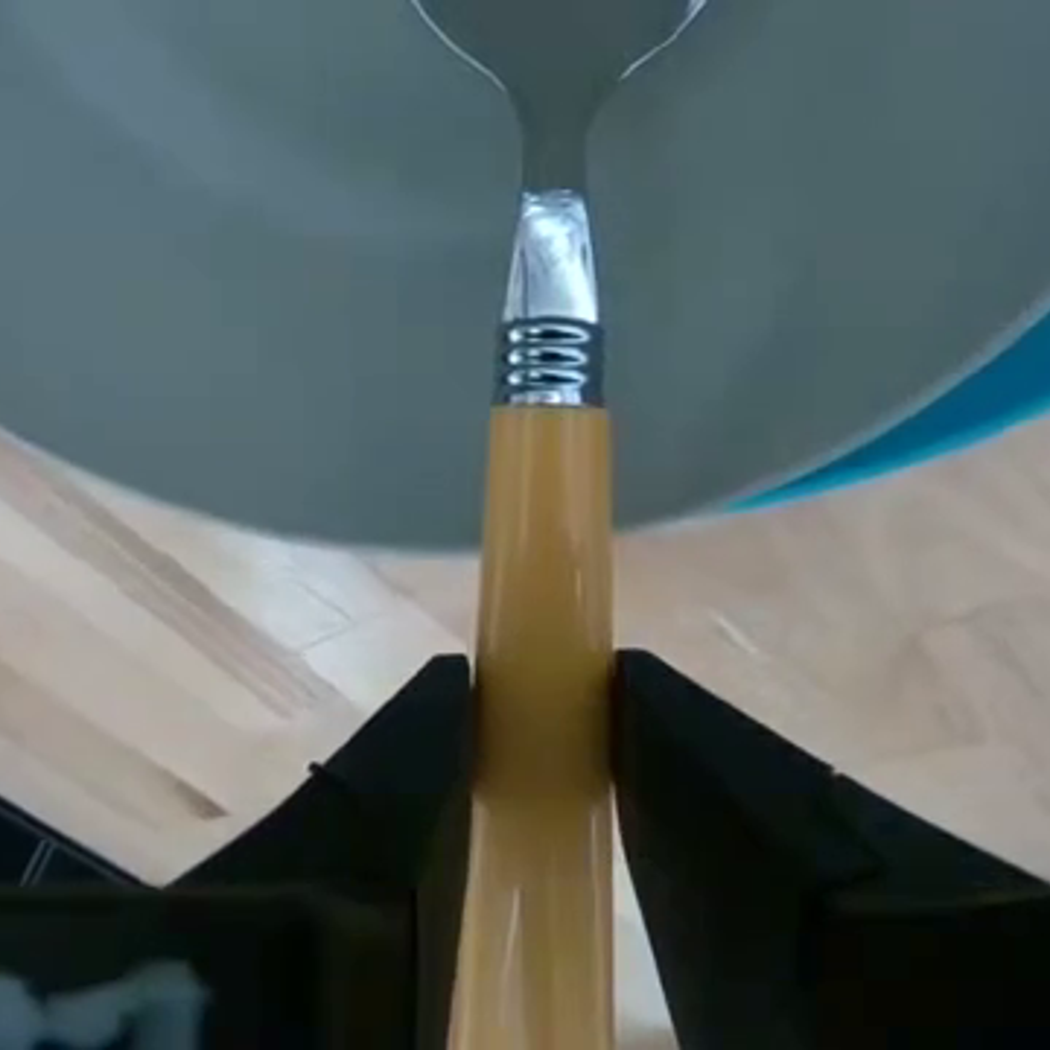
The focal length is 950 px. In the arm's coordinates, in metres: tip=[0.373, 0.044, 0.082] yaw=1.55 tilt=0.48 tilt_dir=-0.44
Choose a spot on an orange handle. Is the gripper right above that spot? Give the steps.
Orange handle: at (532, 1004)
Spot straight below the gripper: (540, 690)
Error right in the image ≈ 0.004 m
Error up in the image ≈ -0.007 m
Image right, in the arm's axes = (cos(yaw), sin(yaw)) = (cos(1.55), sin(1.55)) = (0.021, 1.000)
Image up, in the arm's axes = (-sin(yaw), cos(yaw)) = (-1.000, 0.021)
Move = error right · image right + error up · image up = 0.004 · (0.021, 1.000) + (-0.007) · (-1.000, 0.021) = (0.007, 0.004) m
New position = tip + move = (0.373, 0.044) + (0.007, 0.004) = (0.380, 0.048) m
Length of the move = √(0.007² + 0.004²) = 0.008 m
Lined up (within 0.02 m)? 0.008 < 0.02, so yes
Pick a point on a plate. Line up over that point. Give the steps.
Plate: at (141, 205)
Spot straight below the gripper: (540, 690)
Error right in the image ≈ -0.068 m
Error up in the image ≈ 0.027 m
Image right, in the arm's axes = (cos(yaw), sin(yaw)) = (cos(1.55), sin(1.55)) = (0.021, 1.000)
Image up, in the arm's axes = (-sin(yaw), cos(yaw)) = (-1.000, 0.021)
Move = error right · image right + error up · image up = -0.068 · (0.021, 1.000) + 0.027 · (-1.000, 0.021) = (-0.028, -0.067) m
New position = tip + move = (0.373, 0.044) + (-0.028, -0.067) = (0.345, -0.023) m
Length of the move = √((-0.028)² + (-0.067)²) = 0.073 m
Lined up to begin with (within 0.02 m)? 0.073 ≥ 0.02, so no
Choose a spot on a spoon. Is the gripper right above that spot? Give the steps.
Spoon: at (555, 48)
Spot straight below the gripper: (540, 690)
Error right in the image ≈ -0.011 m
Error up in the image ≈ 0.047 m
Image right, in the arm's axes = (cos(yaw), sin(yaw)) = (cos(1.55), sin(1.55)) = (0.021, 1.000)
Image up, in the arm's axes = (-sin(yaw), cos(yaw)) = (-1.000, 0.021)
Move = error right · image right + error up · image up = -0.011 · (0.021, 1.000) + 0.047 · (-1.000, 0.021) = (-0.047, -0.010) m
New position = tip + move = (0.373, 0.044) + (-0.047, -0.010) = (0.326, 0.034) m
Length of the move = √((-0.047)² + (-0.010)²) = 0.048 m
Lined up (within 0.02 m)? 0.048 ≥ 0.02, so no
